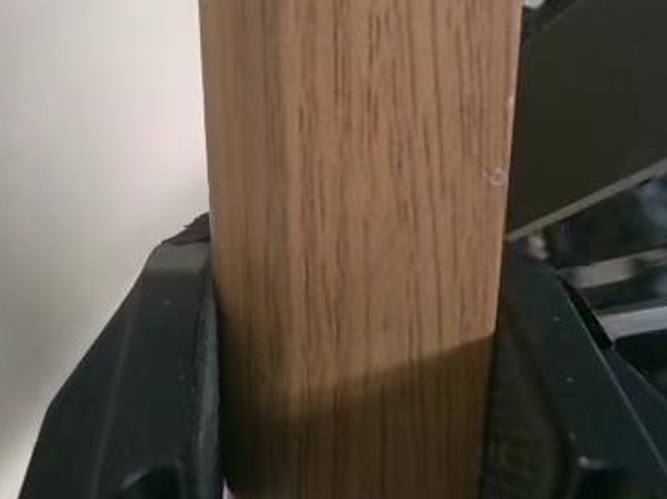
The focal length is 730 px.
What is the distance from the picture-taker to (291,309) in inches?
2.67

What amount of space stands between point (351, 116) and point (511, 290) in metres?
0.026

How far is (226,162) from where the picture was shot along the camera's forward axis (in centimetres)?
6.9

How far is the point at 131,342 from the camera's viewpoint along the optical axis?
0.221 ft

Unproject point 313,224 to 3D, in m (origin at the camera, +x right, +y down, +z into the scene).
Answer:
(-0.002, -0.002, 0.065)

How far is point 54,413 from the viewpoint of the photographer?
6.1 centimetres

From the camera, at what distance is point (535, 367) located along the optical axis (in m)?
0.067

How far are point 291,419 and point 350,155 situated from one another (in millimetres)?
27

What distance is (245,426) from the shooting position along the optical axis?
0.077 metres

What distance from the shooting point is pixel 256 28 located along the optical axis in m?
0.063

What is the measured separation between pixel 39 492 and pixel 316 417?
0.088 feet

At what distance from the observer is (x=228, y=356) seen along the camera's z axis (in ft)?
0.250

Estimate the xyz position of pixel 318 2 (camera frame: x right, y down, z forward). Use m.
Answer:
(-0.001, -0.021, 0.061)

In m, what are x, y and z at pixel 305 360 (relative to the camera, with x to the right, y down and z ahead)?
(-0.003, 0.011, 0.070)

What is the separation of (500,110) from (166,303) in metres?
0.037

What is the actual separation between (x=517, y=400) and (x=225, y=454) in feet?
0.104

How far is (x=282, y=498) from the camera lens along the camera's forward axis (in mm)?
77
